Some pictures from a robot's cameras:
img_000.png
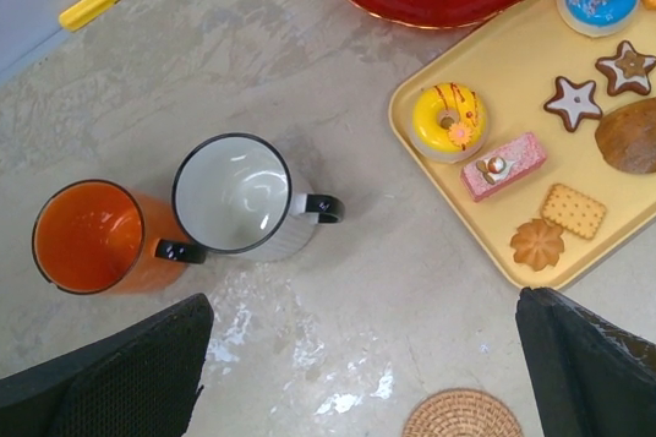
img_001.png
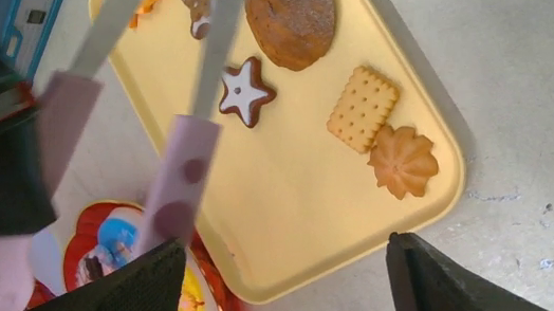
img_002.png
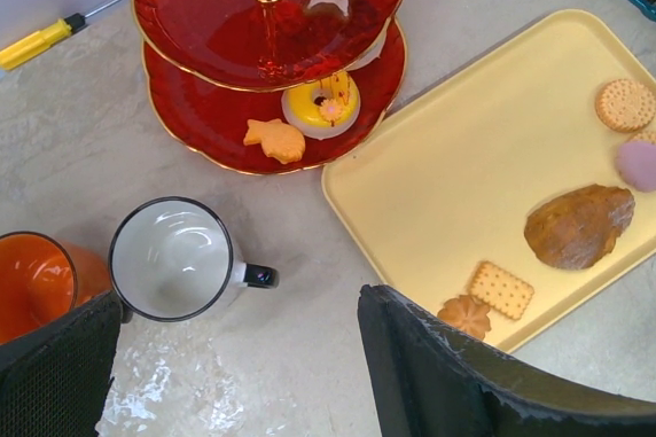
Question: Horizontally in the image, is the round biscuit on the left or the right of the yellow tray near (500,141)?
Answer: Right.

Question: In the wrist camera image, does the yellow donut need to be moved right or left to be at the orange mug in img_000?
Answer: Left.

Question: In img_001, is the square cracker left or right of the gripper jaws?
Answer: Right.

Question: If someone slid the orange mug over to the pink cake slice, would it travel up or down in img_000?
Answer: Up.

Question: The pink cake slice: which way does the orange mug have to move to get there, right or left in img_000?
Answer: Right.

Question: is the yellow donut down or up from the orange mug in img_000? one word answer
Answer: Up.

